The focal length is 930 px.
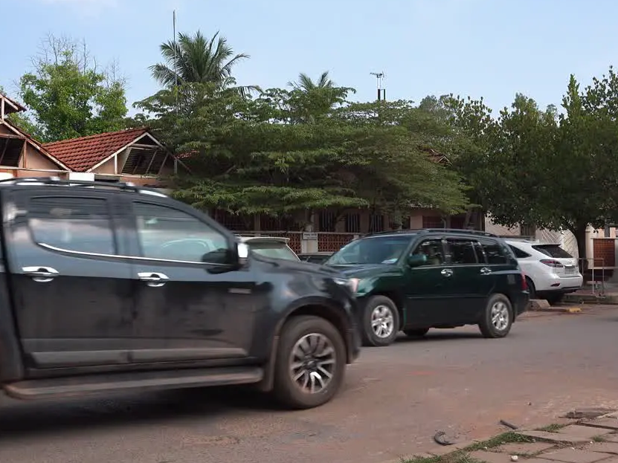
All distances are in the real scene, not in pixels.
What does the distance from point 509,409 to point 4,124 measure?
73.9 ft

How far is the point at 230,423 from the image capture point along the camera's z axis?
768cm

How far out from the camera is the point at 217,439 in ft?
23.2

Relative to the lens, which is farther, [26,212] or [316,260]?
[316,260]

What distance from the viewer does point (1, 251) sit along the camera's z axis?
6.64m

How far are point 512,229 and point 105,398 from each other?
34.9 meters

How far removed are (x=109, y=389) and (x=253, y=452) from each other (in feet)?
3.95

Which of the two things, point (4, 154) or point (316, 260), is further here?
point (4, 154)

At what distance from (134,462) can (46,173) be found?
2394 centimetres

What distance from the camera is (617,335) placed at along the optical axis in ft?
51.6

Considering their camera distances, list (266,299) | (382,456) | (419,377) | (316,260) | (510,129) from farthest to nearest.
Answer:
1. (510,129)
2. (316,260)
3. (419,377)
4. (266,299)
5. (382,456)

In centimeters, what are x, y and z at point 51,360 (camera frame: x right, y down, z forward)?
(-187, 94, 668)

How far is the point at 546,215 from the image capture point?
98.2 ft

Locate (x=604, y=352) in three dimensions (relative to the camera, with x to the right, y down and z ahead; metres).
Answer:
(4.02, 1.65, 12.79)

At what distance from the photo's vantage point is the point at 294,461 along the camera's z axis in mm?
6335

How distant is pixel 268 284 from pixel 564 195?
23.6 m

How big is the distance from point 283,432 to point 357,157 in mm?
22923

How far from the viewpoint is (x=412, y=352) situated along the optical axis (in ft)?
41.9

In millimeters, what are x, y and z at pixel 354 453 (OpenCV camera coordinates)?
(319, 1572, 6585)

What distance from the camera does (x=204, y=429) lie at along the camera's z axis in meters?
7.45

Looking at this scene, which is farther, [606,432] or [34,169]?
[34,169]

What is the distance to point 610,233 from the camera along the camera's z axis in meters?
44.1

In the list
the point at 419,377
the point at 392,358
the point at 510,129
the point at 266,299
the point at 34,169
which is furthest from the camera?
the point at 510,129
